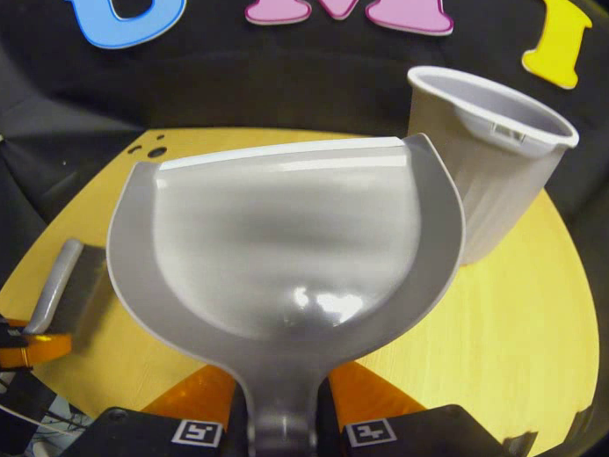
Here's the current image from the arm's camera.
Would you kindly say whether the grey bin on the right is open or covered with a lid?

Open, with no lid

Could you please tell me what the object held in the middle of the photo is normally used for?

Collecting swept-up dirt

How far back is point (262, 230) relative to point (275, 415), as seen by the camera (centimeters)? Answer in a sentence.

Subtracting the depth of point (275, 415) from that of point (262, 230) gives 8.7 centimetres.

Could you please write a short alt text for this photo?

A robot gripper holds a grey dustpan above a light wooden table, with a brush and a grey bin nearby.

